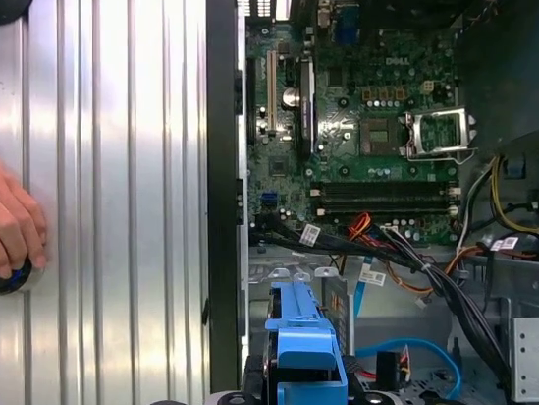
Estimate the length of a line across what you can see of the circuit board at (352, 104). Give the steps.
Physical size ~ 19.8 cm
Endpoints: (352, 34), (352, 216)
Size in pixels = 216 - 34 = 182 px
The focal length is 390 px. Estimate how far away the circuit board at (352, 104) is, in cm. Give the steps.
Depth = focal length * physical size / size in pixels = 390 * 19.8 / 182 = 42.4 cm
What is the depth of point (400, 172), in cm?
42.3
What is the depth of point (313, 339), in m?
0.12
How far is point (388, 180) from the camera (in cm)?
42.2
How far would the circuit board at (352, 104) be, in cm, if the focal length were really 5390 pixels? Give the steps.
Depth = focal length * physical size / size in pixels = 5390 * 19.8 / 182 = 586.4 cm
